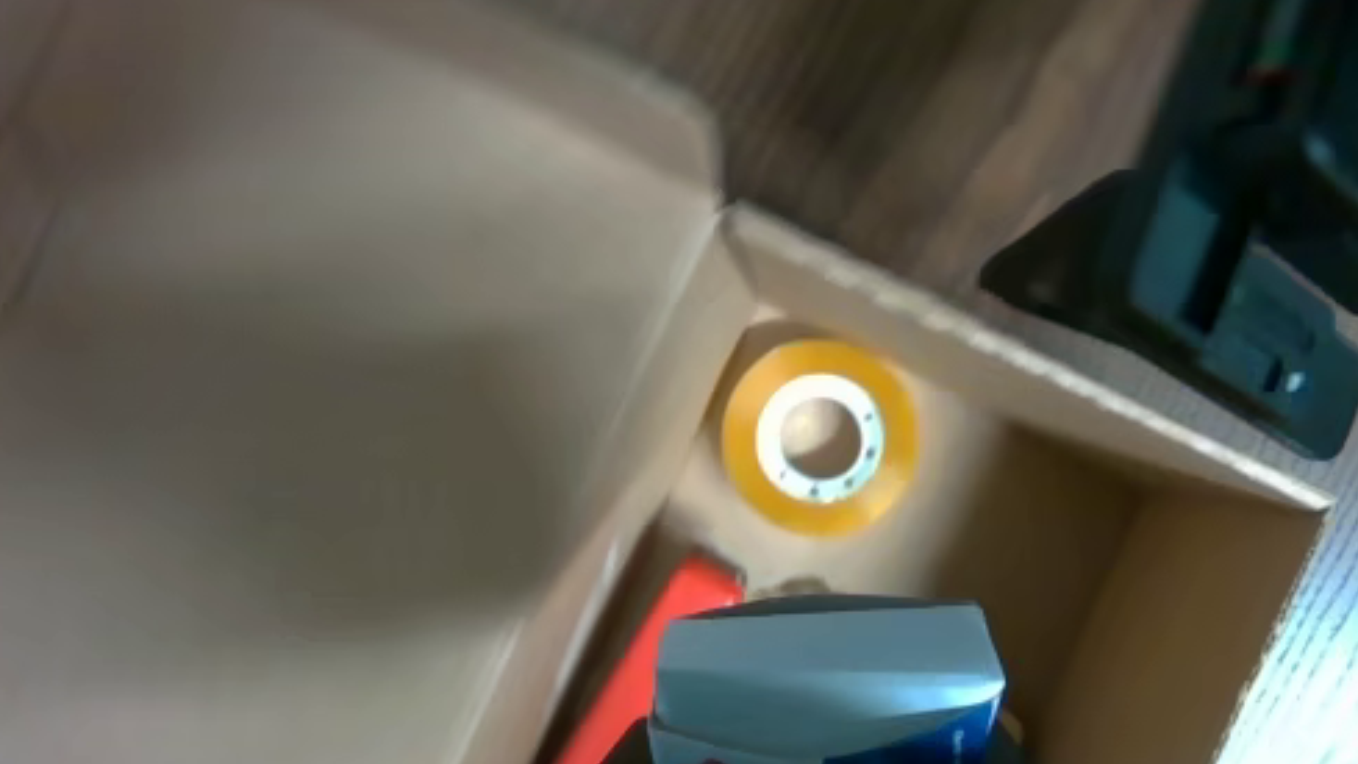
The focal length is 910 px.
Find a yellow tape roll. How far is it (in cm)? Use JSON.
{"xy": [823, 504], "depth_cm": 25.8}
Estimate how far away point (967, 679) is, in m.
0.075
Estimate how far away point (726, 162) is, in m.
0.273
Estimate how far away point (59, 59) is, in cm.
17.1
